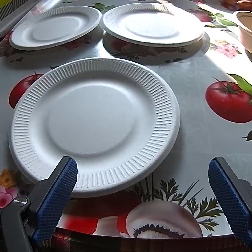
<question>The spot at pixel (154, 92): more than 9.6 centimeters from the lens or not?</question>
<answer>yes</answer>
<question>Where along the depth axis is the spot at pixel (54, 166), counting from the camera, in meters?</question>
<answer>approx. 0.169 meters</answer>
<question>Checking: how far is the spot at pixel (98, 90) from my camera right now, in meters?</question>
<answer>approx. 0.228 meters</answer>
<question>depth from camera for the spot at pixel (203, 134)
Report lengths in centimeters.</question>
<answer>approx. 18.7 centimeters</answer>
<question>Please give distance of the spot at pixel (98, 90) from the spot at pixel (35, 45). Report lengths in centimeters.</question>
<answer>approx. 14.3 centimeters</answer>
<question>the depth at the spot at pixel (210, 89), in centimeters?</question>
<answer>approx. 22.4 centimeters</answer>
